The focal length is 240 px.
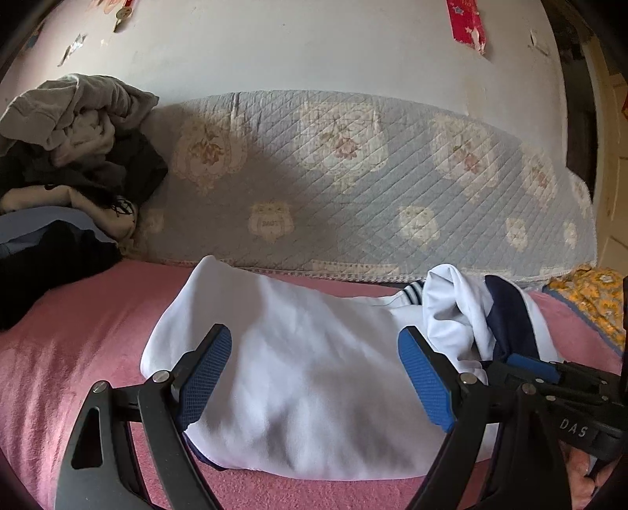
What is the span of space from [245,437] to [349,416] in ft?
0.20

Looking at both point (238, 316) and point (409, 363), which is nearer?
point (409, 363)

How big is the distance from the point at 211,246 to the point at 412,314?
372 mm

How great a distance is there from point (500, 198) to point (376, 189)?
0.33m

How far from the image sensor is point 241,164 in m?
0.46

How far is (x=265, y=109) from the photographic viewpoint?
0.44 metres

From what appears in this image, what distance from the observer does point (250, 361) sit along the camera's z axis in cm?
14.3

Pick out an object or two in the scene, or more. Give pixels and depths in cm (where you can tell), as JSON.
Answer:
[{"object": "yellow patterned cloth", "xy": [589, 294]}, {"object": "quilted floral cover", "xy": [353, 188], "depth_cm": 45.9}, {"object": "white garment", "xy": [314, 376], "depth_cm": 13.8}, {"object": "pink bed cover", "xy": [70, 345]}, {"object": "navy blue inner panel", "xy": [506, 318]}]

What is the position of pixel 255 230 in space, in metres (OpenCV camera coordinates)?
(-0.112, -0.061, 0.453)

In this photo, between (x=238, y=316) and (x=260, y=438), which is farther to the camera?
(x=238, y=316)

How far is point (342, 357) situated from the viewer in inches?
6.31

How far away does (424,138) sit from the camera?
0.43m

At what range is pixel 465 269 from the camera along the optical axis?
420 millimetres

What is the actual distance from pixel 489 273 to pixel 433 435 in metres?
0.43

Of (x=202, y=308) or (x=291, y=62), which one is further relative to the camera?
(x=291, y=62)

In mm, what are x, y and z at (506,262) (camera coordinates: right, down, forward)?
(447, -2, 430)

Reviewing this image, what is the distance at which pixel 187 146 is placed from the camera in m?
0.45

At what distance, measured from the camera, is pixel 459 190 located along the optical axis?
0.45m
